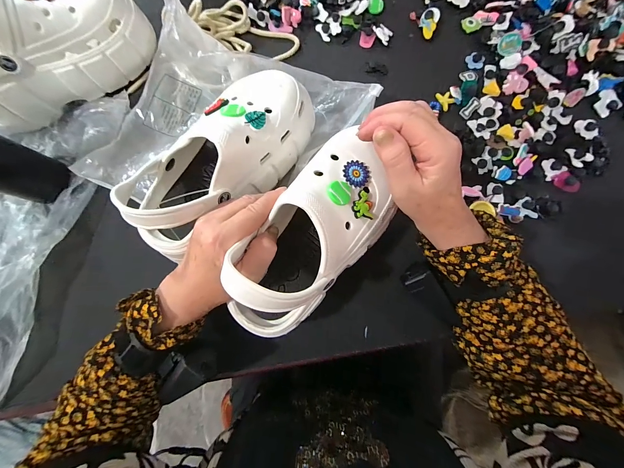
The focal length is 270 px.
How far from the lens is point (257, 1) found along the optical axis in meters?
0.391

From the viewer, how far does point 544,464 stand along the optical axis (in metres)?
0.211

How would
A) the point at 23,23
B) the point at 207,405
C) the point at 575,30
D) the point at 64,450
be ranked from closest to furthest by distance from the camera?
the point at 64,450 < the point at 23,23 < the point at 575,30 < the point at 207,405

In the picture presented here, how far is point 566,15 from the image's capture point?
0.342 m

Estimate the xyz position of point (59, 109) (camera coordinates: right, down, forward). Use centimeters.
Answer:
(-35.7, -17.7, 38.3)

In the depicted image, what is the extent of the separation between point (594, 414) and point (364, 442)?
193 mm

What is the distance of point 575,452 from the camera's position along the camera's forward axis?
20.7cm

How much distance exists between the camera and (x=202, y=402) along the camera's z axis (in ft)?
3.491

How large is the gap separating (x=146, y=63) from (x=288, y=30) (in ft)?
0.683

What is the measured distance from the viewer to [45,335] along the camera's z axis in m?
0.345

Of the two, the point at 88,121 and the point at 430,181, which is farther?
the point at 88,121

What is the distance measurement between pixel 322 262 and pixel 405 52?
0.337m

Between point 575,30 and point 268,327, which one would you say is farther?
point 575,30

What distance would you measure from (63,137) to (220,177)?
0.309 m

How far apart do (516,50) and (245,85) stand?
0.350 meters

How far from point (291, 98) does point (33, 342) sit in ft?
1.448

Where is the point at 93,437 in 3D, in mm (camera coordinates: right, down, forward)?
(-200, 187, 247)

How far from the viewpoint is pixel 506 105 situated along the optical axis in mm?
348

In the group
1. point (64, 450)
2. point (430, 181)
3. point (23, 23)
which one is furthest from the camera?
point (23, 23)

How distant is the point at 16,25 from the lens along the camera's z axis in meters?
0.305

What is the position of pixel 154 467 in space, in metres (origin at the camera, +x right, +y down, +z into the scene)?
(-0.146, 0.217, 0.251)

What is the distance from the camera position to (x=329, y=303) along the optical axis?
13.33 inches

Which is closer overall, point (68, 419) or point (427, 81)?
point (68, 419)
